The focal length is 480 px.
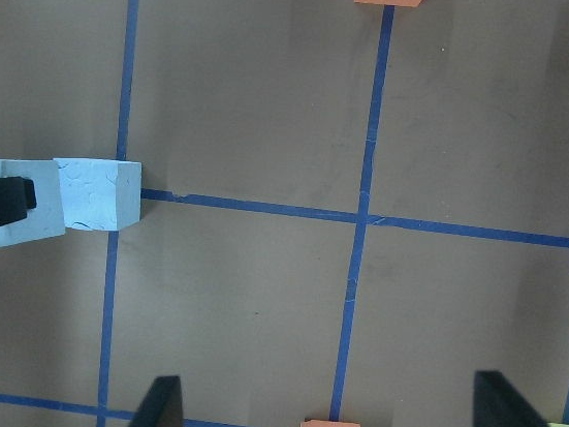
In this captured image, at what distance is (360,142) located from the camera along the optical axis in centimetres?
46.4

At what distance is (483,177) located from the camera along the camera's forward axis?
1.514ft

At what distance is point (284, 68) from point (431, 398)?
0.363m

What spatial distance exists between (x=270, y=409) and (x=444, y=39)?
0.407 m

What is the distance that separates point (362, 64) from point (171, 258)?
268mm

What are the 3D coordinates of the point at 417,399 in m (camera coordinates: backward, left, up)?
(-0.494, -0.137, -0.191)

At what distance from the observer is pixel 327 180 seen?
0.470 m

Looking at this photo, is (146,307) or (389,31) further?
(146,307)

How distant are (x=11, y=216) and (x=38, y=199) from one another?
0.066 m

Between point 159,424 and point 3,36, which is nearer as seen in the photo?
point 159,424

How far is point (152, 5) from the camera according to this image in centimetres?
45.8

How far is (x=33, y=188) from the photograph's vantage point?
1.239ft

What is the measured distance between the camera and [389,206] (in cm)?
47.0

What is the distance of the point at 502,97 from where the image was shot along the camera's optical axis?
0.451m

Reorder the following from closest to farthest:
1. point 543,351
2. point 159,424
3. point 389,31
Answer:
point 159,424 < point 389,31 < point 543,351

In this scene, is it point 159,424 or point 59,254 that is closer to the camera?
point 159,424

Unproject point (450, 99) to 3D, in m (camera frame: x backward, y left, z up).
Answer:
(-0.454, -0.158, 0.108)

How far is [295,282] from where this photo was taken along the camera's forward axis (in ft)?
1.590

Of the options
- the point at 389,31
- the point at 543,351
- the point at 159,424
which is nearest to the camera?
the point at 159,424

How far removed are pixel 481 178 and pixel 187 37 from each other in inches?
12.34

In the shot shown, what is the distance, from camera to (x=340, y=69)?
1.497ft

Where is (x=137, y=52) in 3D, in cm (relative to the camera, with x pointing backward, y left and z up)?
(-46.4, 14.2, 15.6)

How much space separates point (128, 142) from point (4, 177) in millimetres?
138
